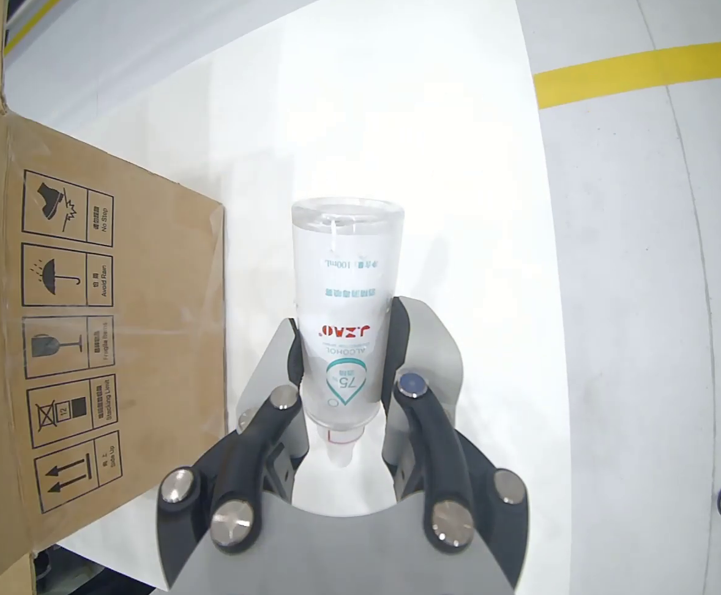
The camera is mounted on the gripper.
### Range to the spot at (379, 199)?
Approx. 244 mm.

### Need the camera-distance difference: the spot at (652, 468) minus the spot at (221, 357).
Approx. 377 mm.

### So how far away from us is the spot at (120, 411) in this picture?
Approx. 192 mm.

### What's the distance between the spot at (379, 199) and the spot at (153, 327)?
Approx. 202 mm.

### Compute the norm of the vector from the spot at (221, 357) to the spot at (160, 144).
Approx. 242 mm.

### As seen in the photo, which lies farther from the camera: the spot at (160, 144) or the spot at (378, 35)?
The spot at (160, 144).

